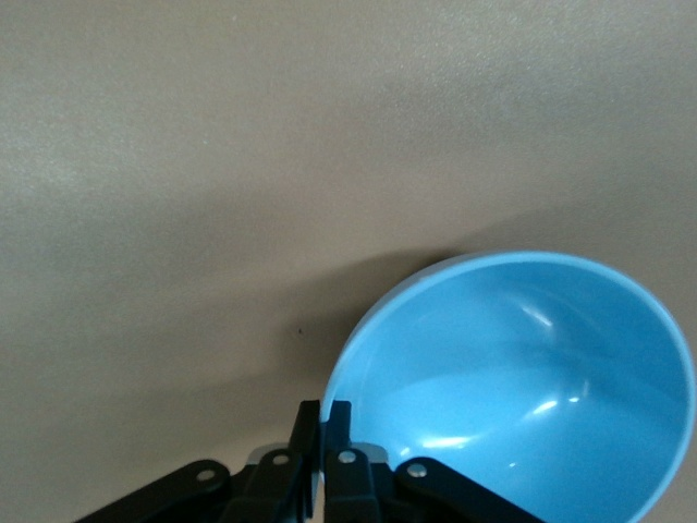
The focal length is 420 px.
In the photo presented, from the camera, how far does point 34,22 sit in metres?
0.144

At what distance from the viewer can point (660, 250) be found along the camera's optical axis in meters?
0.194

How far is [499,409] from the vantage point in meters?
0.199

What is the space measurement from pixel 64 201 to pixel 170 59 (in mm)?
68

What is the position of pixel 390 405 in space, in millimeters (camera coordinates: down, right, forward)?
(64, 18, 192)

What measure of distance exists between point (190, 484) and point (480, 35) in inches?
6.99

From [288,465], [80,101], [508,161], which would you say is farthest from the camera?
[508,161]

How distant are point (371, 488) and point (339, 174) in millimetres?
113

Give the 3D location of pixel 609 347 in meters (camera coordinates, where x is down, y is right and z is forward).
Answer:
(0.034, 0.108, 0.176)

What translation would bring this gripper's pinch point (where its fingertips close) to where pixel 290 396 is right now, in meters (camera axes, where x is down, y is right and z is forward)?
(-0.002, -0.018, 0.030)

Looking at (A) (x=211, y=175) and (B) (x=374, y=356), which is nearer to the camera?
(A) (x=211, y=175)

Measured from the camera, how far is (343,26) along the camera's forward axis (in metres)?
0.154

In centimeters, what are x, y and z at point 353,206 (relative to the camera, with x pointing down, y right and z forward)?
(-2.4, 0.1, 17.3)

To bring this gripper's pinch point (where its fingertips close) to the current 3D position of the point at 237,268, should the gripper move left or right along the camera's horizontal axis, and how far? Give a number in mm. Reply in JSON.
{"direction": "left", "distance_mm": 37}

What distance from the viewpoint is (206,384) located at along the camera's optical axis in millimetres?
188

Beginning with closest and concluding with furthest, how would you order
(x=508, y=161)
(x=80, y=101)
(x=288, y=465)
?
(x=288, y=465) → (x=80, y=101) → (x=508, y=161)

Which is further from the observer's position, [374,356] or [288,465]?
[374,356]

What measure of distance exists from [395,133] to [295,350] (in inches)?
4.01

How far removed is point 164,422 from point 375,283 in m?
0.115

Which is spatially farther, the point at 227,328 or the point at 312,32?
the point at 227,328

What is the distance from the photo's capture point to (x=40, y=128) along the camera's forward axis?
153mm

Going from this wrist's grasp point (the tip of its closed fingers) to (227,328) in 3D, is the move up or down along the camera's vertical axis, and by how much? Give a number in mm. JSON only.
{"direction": "up", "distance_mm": 35}

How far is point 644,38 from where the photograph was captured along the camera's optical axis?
167 mm

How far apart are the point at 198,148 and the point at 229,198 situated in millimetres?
22

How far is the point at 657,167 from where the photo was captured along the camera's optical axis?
0.598ft

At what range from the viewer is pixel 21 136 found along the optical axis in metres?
0.153

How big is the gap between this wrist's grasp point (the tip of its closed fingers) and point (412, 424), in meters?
0.051
